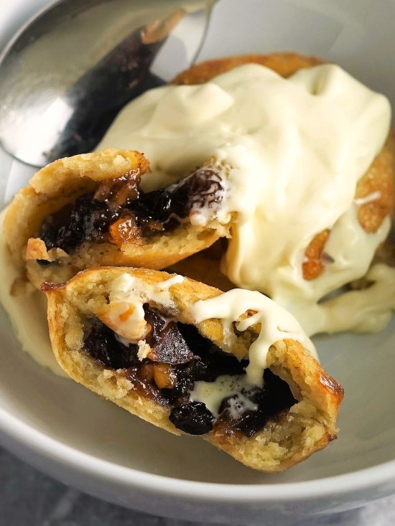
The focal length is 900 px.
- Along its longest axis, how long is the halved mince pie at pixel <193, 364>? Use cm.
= 6.6
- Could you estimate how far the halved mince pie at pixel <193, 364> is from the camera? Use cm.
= 18.3
